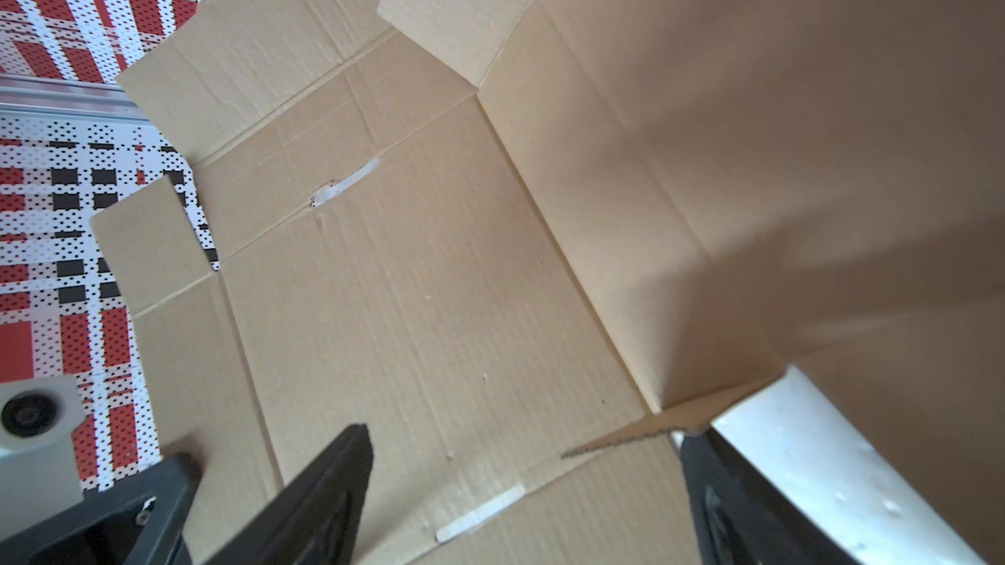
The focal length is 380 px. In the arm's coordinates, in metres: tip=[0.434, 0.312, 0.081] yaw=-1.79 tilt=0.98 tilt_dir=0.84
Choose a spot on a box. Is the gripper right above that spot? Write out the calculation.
Box: pixel (620, 192)
Going straight down, the gripper lands at: (663, 378)
Error right in the picture ≈ -0.017 m
Error up in the picture ≈ 0.063 m
Picture right, in the arm's axes = (cos(yaw), sin(yaw)) = (cos(-1.79), sin(-1.79)) = (-0.217, -0.976)
Picture up, in the arm's axes = (-sin(yaw), cos(yaw)) = (0.976, -0.217)
Move = error right × picture right + error up × picture up = -0.017 × (-0.217, -0.976) + 0.063 × (0.976, -0.217) = (0.065, 0.003) m
Goal = tip + move = (0.434, 0.312) + (0.065, 0.003) = (0.499, 0.315) m
Length of the move = √(0.065² + 0.003²) = 0.065 m
Lined up (within 0.02 m)? 0.065 ≥ 0.02, so no
